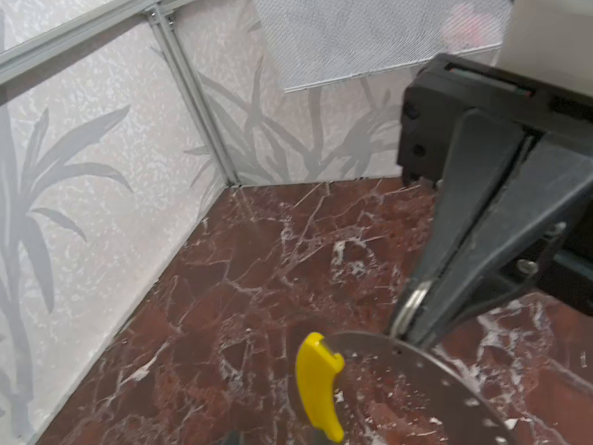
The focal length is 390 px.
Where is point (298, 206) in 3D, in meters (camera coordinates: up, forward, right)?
(0.028, 0.738, 0.000)

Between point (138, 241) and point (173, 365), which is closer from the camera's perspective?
point (173, 365)

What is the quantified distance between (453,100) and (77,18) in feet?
2.11

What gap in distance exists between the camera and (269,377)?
47.7 cm

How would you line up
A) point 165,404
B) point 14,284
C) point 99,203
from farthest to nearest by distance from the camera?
point 99,203 → point 14,284 → point 165,404

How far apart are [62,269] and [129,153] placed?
23.1cm

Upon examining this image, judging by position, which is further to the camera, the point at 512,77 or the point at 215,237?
the point at 215,237

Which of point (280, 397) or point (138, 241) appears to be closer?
point (280, 397)

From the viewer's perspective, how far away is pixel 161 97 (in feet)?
2.55

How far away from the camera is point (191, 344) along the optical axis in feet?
1.83

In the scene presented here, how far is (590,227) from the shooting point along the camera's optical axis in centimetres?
15.2

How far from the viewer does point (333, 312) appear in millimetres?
526

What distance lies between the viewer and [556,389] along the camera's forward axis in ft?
1.24

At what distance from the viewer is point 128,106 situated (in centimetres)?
70.7

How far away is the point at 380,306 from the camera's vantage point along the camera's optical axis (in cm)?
50.9

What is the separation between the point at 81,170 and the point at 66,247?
0.397ft

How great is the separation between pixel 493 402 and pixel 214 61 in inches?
28.05

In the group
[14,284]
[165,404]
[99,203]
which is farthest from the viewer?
[99,203]

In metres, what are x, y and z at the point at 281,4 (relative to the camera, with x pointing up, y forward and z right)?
(0.317, 0.612, -0.026)

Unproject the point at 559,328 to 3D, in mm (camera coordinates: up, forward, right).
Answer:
(-104, 421, 272)

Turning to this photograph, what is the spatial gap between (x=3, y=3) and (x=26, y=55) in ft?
0.24

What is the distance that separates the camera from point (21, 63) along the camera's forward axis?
51.3 centimetres

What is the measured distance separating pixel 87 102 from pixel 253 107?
12.67 inches
